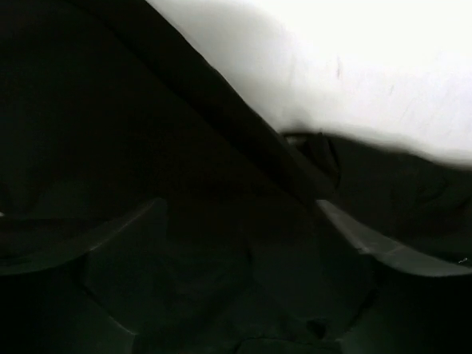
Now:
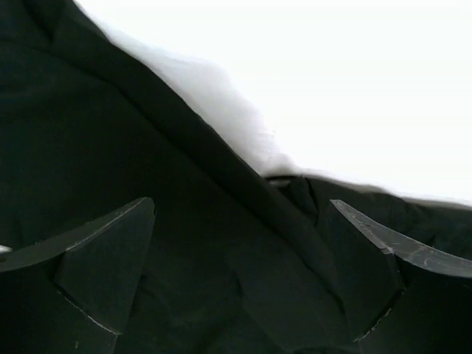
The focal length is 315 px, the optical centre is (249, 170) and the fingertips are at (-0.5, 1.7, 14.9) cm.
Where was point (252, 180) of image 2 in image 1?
[269, 139]
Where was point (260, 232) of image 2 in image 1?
[273, 195]
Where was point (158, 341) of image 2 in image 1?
[166, 308]
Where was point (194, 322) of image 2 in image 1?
[202, 290]
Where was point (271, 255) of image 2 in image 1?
[286, 221]
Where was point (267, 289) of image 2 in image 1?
[279, 258]
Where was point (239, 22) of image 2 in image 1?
out of view
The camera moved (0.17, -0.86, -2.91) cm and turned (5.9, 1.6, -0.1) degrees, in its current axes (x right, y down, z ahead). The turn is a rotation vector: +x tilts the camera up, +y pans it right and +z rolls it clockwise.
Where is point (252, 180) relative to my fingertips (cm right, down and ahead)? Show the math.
Same point in image 1: (269, 139)
Lens distortion: small
With the camera's turn undone = (269, 139) rotated by (-5.9, -1.6, 0.1) degrees = (260, 172)
Parallax in x = 260 − 252 = 8 px, too small to triangulate
Depth by eye ≈ 21.5 cm
Right of the camera = (x − centre x) × depth ÷ focal length = (252 − 249) × 21.5 ÷ 315 = 0.2 cm
Down from the camera = (y − centre y) × depth ÷ focal length = (180 − 170) × 21.5 ÷ 315 = 0.7 cm
From the fingertips = (right, down, depth) − fingertips = (0.2, 0.7, 21.5) − (-0.5, 1.7, 14.9) = (0.7, -1.0, 6.6) cm
If I closed now, would that point be between the fingertips? no
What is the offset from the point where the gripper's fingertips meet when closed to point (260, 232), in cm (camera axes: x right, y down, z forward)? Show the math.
Same point in image 1: (273, 195)
Lens distortion: small
With the camera's turn undone = (273, 195) rotated by (-5.9, -1.6, 0.1) degrees = (264, 228)
Parallax in x = 264 − 260 = 4 px, too small to triangulate
Depth by eye ≈ 22.7 cm
Right of the camera = (x − centre x) × depth ÷ focal length = (260 − 249) × 22.7 ÷ 315 = 0.8 cm
Down from the camera = (y − centre y) × depth ÷ focal length = (232 − 170) × 22.7 ÷ 315 = 4.5 cm
From the fingertips = (right, down, depth) − fingertips = (0.8, 4.5, 22.7) − (-0.5, 1.7, 14.9) = (1.3, 2.8, 7.8) cm
If I closed now, would that point be between the fingertips? no
